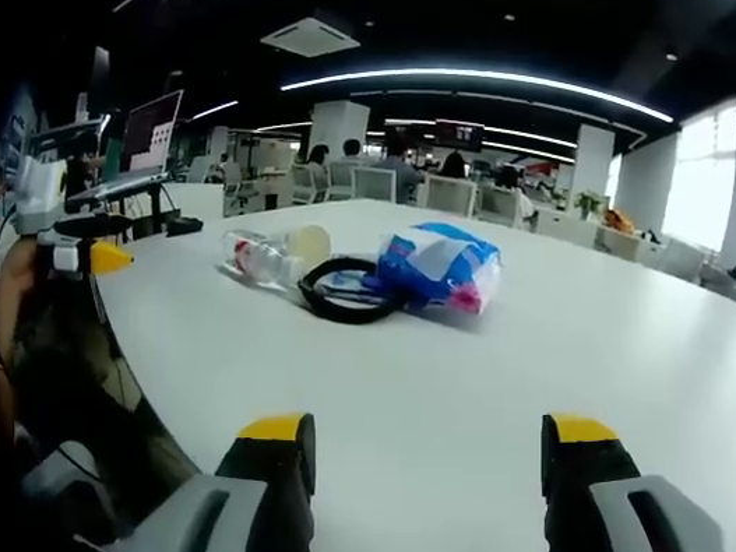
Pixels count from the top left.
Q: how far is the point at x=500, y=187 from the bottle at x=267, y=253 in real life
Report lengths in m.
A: about 2.995 m
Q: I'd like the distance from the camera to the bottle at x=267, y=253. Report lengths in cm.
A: about 37.2 cm
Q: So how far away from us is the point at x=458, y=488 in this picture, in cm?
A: about 13.3 cm
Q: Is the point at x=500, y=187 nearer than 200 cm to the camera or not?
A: no
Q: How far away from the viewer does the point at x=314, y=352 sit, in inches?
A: about 10.1 in
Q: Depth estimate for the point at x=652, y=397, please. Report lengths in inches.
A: about 6.9 in
